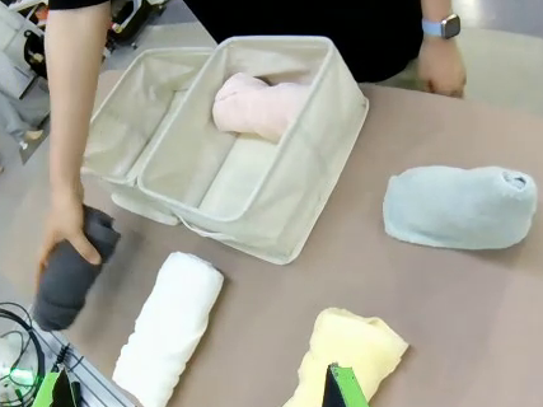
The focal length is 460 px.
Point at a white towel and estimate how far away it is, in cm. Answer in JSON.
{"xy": [172, 322], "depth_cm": 60.9}
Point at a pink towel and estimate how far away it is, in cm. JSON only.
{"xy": [248, 106], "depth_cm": 66.5}
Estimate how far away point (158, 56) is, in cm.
84.2
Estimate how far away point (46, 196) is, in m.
1.078
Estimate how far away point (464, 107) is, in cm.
54.0
